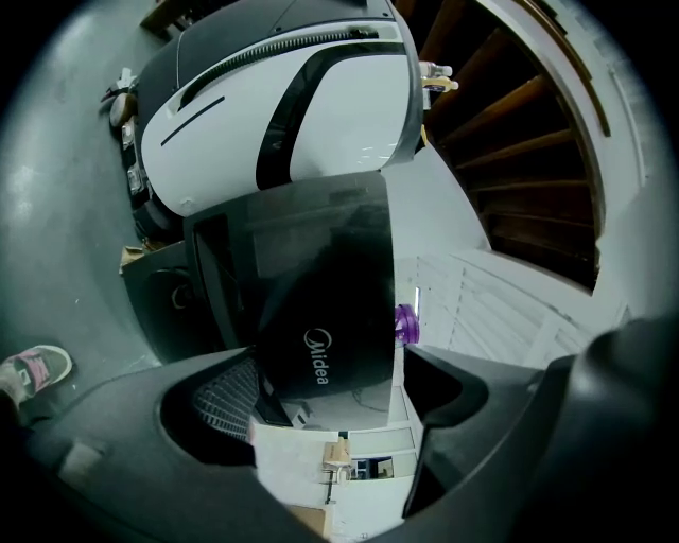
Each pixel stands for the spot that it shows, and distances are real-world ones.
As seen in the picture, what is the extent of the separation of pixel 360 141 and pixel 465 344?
335.6 cm

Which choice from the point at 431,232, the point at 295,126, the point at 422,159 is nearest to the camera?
the point at 295,126

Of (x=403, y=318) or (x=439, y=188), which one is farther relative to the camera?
(x=439, y=188)

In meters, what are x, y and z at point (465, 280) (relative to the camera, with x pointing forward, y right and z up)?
(2.283, 2.150, -0.179)

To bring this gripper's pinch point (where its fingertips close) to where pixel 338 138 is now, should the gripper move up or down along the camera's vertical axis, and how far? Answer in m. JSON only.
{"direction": "up", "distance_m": 0.358}

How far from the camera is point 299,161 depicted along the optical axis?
0.35 meters

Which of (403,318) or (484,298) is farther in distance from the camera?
(484,298)

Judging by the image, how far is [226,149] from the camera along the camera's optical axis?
256 millimetres

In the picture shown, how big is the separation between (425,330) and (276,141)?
194.54 inches

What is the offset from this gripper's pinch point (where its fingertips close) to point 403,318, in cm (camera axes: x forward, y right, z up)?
(39.3, 21.4, -11.1)

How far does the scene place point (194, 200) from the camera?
370 millimetres

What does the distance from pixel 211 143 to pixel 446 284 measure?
12.065ft

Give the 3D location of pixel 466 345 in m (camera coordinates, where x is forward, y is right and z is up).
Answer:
(2.224, 2.266, -1.329)

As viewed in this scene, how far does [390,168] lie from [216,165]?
5.103 feet

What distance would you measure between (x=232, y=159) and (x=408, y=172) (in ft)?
5.27

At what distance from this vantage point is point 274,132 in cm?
26.8

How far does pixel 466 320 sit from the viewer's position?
226.9 cm

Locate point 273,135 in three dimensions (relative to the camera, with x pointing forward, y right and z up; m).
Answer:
(0.274, -0.139, 0.293)

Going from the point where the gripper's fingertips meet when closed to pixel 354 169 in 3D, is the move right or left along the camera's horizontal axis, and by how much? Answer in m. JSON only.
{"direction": "right", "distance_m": 0.045}

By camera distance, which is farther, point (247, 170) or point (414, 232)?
point (414, 232)

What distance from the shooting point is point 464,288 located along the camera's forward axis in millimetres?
2327

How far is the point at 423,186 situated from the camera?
1.40 metres

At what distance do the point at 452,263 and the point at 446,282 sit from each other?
2.234ft

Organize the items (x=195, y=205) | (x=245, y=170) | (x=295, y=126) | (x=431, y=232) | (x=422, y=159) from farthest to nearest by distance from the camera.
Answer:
(x=431, y=232) > (x=422, y=159) > (x=195, y=205) > (x=245, y=170) > (x=295, y=126)

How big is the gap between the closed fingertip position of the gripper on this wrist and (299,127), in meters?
0.41

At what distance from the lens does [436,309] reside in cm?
336.3

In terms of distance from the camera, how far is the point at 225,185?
35.4 centimetres
